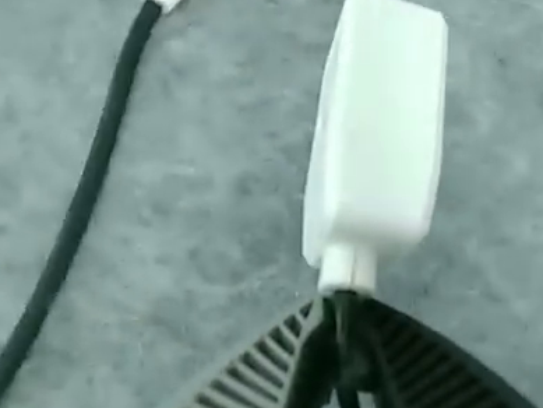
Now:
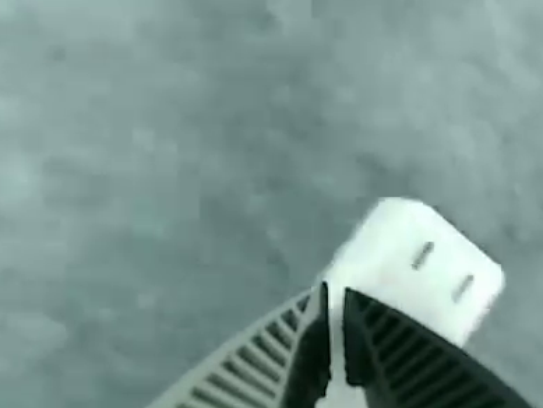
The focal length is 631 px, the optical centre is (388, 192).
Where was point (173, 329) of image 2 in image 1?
hidden
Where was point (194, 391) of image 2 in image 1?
on the gripper
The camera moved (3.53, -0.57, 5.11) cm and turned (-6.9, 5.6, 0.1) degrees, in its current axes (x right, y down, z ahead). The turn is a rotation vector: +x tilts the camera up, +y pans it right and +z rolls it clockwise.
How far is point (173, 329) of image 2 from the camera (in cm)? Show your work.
Match in image 1: hidden, so can't triangulate
Depth ≈ 13.9 cm
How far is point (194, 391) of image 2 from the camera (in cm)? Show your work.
Match in image 1: it moves with the camera, so can't triangulate
Depth ≈ 9.3 cm
